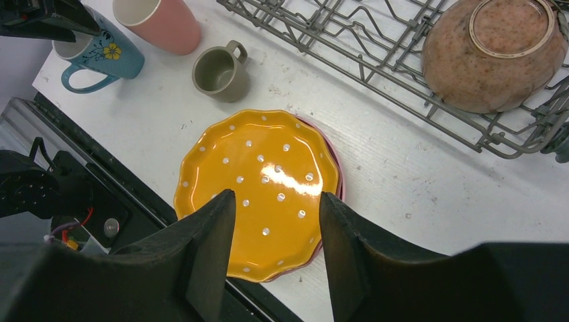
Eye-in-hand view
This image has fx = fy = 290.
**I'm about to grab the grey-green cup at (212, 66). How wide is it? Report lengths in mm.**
Width-wise, the grey-green cup at (212, 66) comes in at 70mm.

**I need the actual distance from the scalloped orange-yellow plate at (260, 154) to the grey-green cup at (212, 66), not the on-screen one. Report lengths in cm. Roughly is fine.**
The estimated distance from the grey-green cup at (212, 66) to the scalloped orange-yellow plate at (260, 154) is 16cm.

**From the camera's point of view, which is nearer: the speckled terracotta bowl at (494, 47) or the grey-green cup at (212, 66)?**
Comparing the speckled terracotta bowl at (494, 47) and the grey-green cup at (212, 66), the smaller distance from the camera belongs to the speckled terracotta bowl.

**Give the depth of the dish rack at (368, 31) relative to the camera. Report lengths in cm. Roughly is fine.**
In this image, the depth of the dish rack at (368, 31) is roughly 38cm.

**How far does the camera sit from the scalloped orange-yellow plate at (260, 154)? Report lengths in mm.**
The z-distance from the camera to the scalloped orange-yellow plate at (260, 154) is 352mm.

